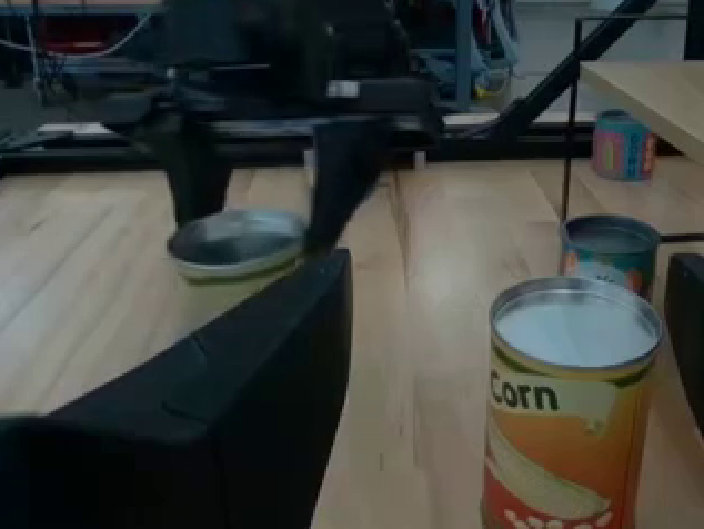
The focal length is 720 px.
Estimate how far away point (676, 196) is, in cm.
68.1
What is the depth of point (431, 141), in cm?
37.9
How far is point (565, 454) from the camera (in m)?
0.272
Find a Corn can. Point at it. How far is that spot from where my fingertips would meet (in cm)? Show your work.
Where the fingertips would meet: pixel (527, 292), depth ≈ 11.0 cm
Corn can: pixel (567, 414), depth ≈ 26.8 cm
Forward = object depth − fingertip depth = 26.8 − 11.0 = 15.8 cm
Right of the fingertips ≈ 3.0 cm
Down from the fingertips ≈ 7.3 cm
Total distance = √(forward² + right² + down²) = √(15.8² + 3.0² + 7.3²) = 17.7 cm
